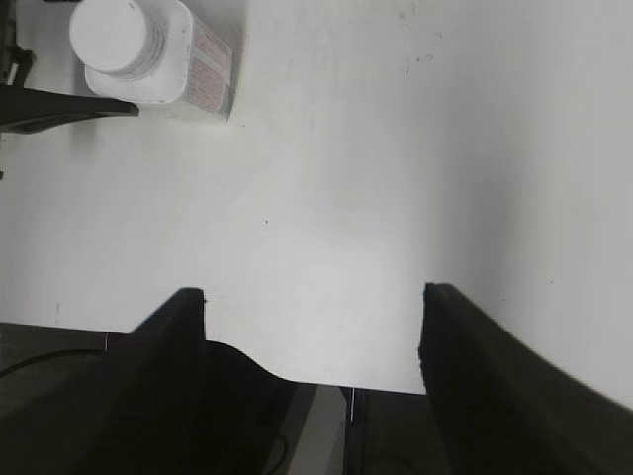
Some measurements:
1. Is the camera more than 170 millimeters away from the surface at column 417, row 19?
yes
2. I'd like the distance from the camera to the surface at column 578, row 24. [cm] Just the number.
31.8
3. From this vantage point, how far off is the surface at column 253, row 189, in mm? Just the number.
351
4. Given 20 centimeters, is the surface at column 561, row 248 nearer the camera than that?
no
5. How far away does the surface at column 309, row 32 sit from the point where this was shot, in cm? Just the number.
34.0
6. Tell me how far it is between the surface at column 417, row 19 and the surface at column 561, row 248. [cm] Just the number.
18.2
